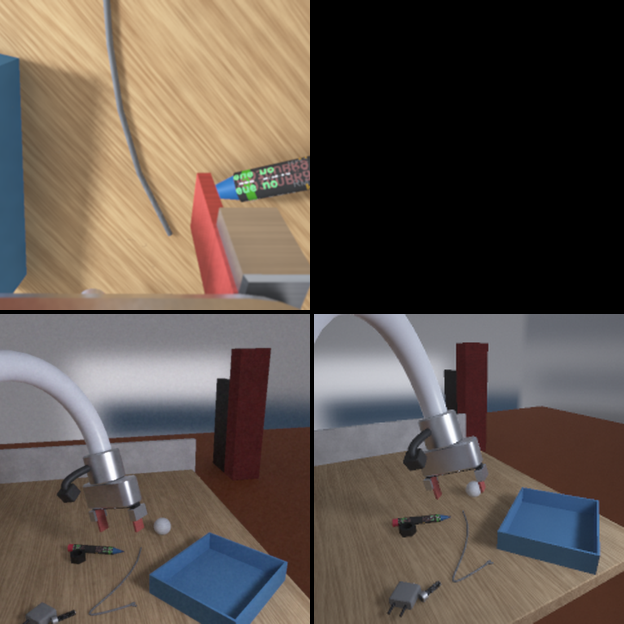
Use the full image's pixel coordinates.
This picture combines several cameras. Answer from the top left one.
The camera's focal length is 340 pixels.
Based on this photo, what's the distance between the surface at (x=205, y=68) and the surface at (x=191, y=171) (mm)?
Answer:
around 66 mm
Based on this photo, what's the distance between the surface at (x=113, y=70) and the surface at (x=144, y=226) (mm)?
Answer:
around 116 mm
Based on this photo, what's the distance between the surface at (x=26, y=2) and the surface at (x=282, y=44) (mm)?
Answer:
around 141 mm
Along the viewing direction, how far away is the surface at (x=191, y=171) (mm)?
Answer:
around 216 mm
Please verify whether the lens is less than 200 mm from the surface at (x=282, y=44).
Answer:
yes
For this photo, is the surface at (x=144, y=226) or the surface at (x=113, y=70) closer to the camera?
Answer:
the surface at (x=113, y=70)
